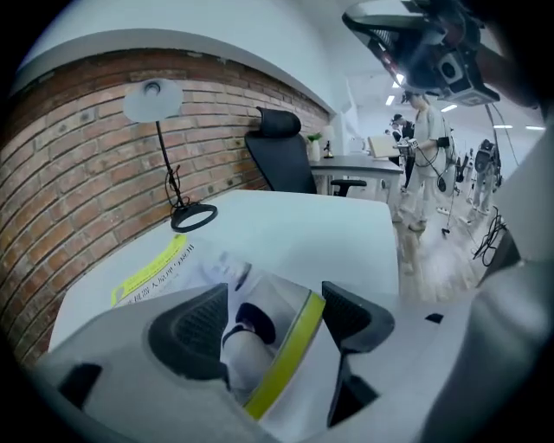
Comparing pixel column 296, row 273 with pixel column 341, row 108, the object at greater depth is pixel column 341, row 108.
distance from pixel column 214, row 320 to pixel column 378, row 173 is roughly 102 centimetres
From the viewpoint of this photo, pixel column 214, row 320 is 6 centimetres away.
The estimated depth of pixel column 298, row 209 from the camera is 32 centimetres.
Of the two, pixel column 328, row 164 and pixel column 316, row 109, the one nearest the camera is pixel column 328, row 164.
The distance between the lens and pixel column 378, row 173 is 70 centimetres.
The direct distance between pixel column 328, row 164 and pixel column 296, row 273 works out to 99 centimetres.
